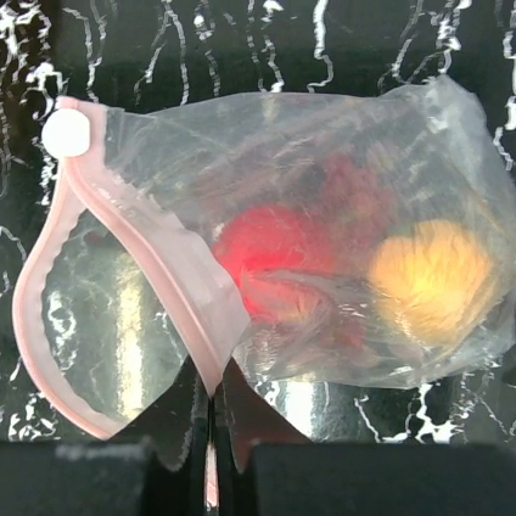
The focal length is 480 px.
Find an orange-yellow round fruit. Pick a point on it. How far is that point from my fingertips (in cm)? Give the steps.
Where the fingertips would meet: at (210, 359), depth ≈ 14.9 cm
Orange-yellow round fruit: at (428, 276), depth ≈ 34.0 cm
Ahead = object depth - fingertip depth = 34.0 - 14.9 = 19.1 cm
Right of the fingertips ≈ 15.4 cm
Down from the fingertips ≈ -3.4 cm
Total distance = √(ahead² + right² + down²) = √(19.1² + 15.4² + (-3.4)²) = 24.8 cm
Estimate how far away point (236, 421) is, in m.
0.089
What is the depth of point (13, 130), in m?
0.406
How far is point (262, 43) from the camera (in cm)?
36.4
